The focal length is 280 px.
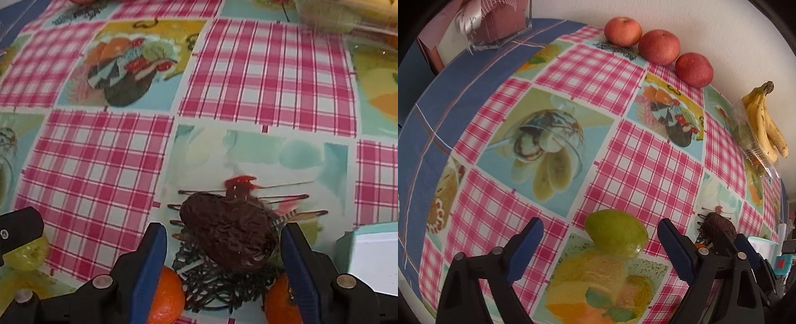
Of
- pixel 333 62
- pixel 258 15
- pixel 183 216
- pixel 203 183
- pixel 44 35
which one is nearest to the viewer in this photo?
pixel 183 216

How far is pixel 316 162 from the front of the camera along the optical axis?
0.514 ft

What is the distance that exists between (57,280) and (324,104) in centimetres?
21.6

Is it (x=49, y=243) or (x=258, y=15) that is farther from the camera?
(x=258, y=15)

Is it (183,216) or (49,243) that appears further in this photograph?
(49,243)

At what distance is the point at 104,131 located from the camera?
0.196 metres

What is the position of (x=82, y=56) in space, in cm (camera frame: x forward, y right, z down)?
(24.0, -11.7, -10.3)

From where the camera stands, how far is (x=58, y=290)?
0.497 feet

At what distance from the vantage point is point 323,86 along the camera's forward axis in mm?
176

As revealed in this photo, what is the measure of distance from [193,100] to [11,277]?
0.194 m

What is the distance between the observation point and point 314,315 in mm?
60

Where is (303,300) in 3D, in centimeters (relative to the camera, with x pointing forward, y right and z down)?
(7.0, 3.0, 4.2)

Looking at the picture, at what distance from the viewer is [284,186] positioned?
0.511 feet

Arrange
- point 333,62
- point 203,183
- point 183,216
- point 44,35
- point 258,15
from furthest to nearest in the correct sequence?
point 44,35, point 258,15, point 333,62, point 203,183, point 183,216

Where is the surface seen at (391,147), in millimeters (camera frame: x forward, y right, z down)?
(148, 126, -9)

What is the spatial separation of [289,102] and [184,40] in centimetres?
11.1

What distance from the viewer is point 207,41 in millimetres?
219

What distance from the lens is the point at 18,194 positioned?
190 millimetres

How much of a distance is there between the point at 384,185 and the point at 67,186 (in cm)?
21.5

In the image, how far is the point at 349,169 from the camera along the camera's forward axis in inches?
5.92

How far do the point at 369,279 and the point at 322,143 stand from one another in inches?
3.47

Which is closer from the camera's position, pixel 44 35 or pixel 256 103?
pixel 256 103
